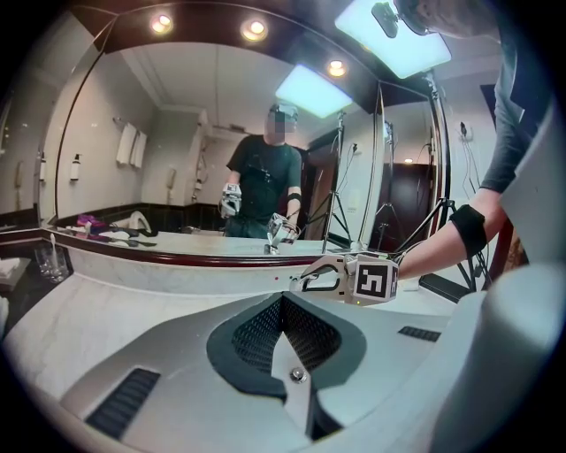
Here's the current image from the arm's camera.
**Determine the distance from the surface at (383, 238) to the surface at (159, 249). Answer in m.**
about 1.35 m

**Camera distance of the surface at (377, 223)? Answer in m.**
about 0.82 m

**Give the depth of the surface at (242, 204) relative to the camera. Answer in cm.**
about 92 cm

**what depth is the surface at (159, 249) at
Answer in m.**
about 0.52 m

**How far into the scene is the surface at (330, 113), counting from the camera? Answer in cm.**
about 75 cm

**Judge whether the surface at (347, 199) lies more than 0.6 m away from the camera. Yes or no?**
yes

